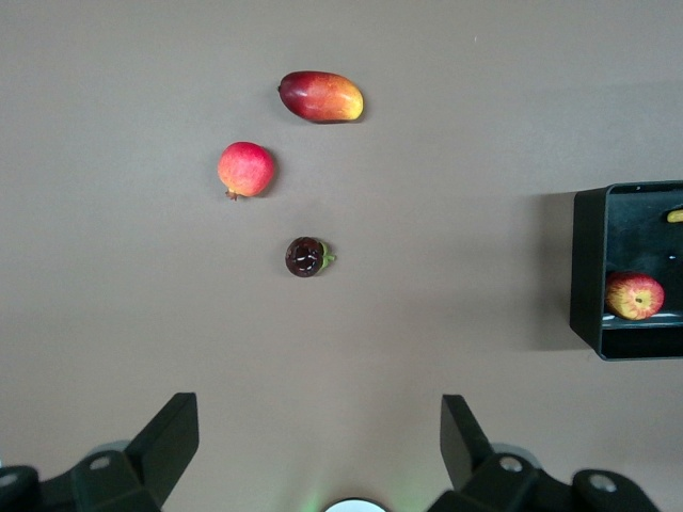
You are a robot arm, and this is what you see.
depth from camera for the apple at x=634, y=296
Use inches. Roughly 22.9 in from the viewpoint.
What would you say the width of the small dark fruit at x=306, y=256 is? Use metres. I'd put it at 0.064 m.
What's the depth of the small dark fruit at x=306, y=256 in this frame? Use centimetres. 61.6 cm, roughly.
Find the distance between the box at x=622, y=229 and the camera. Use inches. Around 24.9 in.
